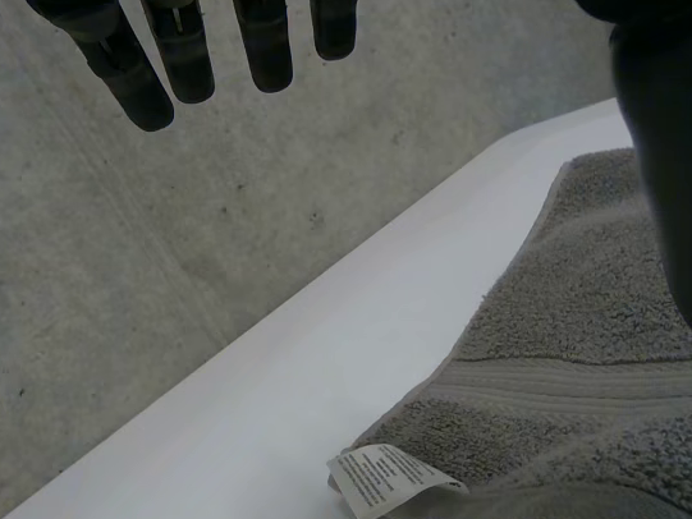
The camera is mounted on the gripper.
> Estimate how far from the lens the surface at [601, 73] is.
Approximately 113.4 cm
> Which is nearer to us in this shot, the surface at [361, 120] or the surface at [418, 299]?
The surface at [418, 299]
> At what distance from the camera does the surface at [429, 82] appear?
Approximately 86.9 cm
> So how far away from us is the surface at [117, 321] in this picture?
Approximately 60.4 cm
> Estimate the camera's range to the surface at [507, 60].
Approximately 97.2 cm
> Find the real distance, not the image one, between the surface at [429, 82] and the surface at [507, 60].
Approximately 21.6 cm
